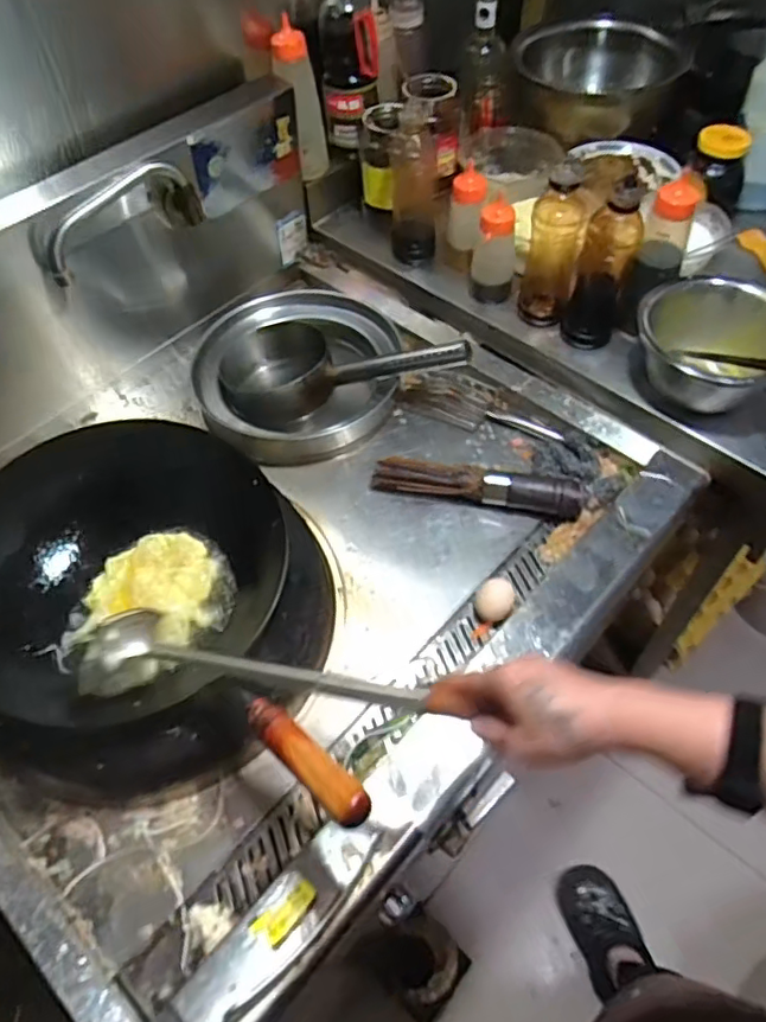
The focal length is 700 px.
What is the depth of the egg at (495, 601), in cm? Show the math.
Opposite edges: (495, 577), (495, 624)
Physical size across the view ≈ 5.6 cm
Apparent size = 624 - 577 = 47 px
Distance from the camera = focal length * physical size / apparent size = 700 * 5.6 / 47 = 83.4 cm
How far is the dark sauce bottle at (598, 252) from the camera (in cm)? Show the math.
Opposite edges: (633, 174), (578, 348)
Physical size across the view ≈ 22.8 cm
Apparent size = sqrt((633 - 578)^2 + (348 - 174)^2) = 182 px
Distance from the camera = focal length * physical size / apparent size = 700 * 22.8 / 182 = 87.7 cm
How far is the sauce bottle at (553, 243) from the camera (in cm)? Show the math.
Opposite edges: (576, 162), (530, 325)
Physical size across the view ≈ 21.9 cm
Apparent size = sqrt((576 - 530)^2 + (325 - 162)^2) = 169 px
Distance from the camera = focal length * physical size / apparent size = 700 * 21.9 / 169 = 90.7 cm
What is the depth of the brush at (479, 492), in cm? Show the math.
Opposite edges: (374, 469), (586, 503)
Physical size across the view ≈ 28.0 cm
Apparent size = sqrt((586 - 374)^2 + (503 - 469)^2) = 215 px
Distance from the camera = focal length * physical size / apparent size = 700 * 28.0 / 215 = 91.2 cm
